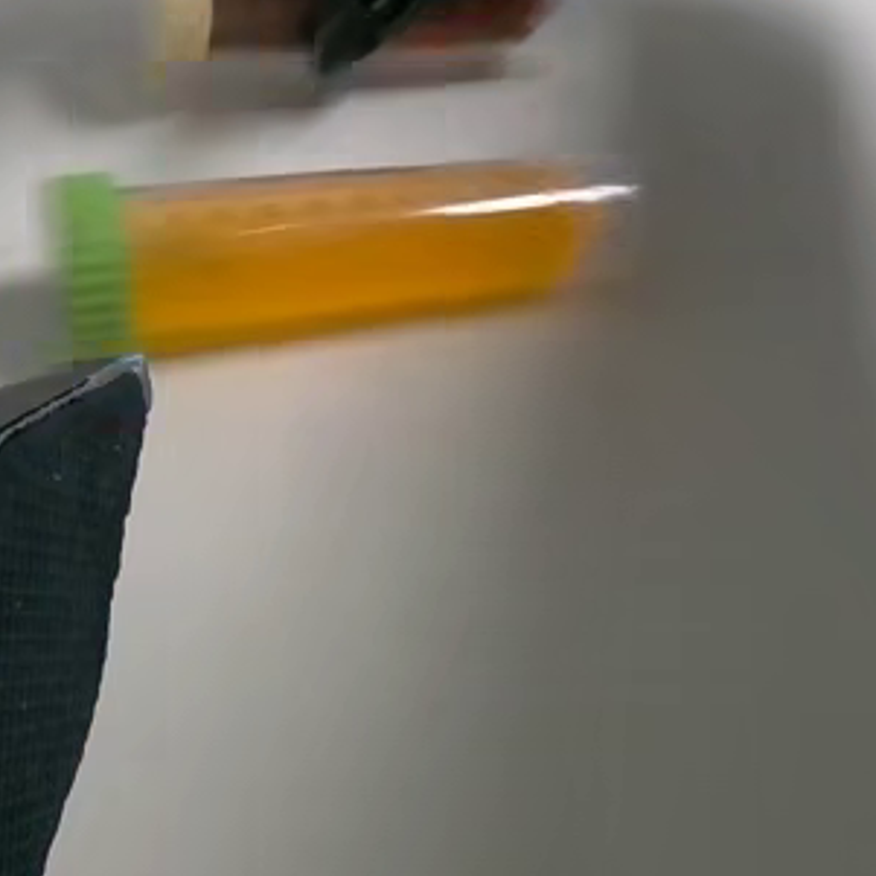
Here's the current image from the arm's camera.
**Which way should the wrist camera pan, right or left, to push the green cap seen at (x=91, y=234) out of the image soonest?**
right

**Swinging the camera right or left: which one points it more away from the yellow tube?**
right

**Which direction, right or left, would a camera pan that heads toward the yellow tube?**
left

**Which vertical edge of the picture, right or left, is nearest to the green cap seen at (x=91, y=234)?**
left

